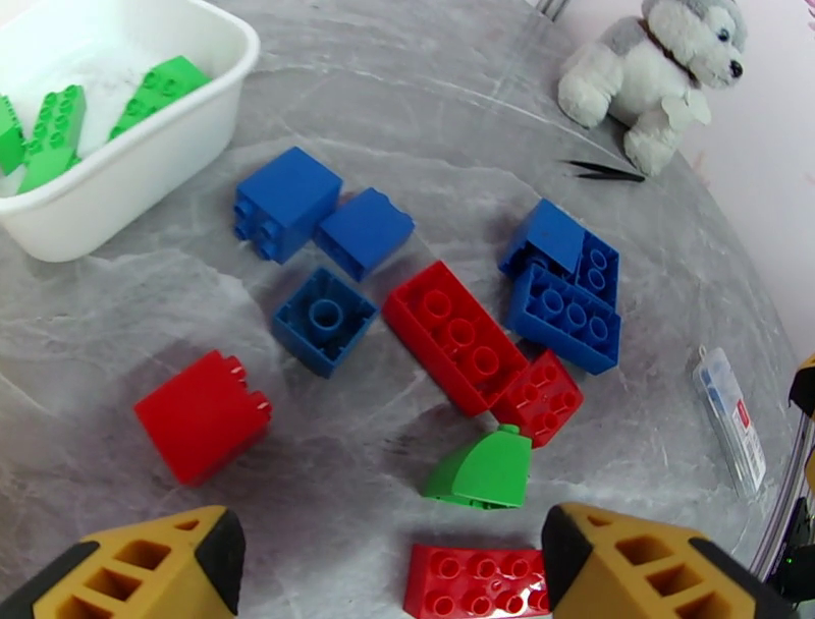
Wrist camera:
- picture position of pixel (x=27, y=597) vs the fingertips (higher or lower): lower
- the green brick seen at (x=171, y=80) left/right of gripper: left
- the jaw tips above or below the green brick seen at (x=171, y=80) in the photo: below
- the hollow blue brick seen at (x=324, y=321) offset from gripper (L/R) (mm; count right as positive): -31
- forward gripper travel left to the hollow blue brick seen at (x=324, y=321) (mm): 99
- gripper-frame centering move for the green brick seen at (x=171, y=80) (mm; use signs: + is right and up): (-112, 114)
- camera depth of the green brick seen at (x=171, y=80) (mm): 162
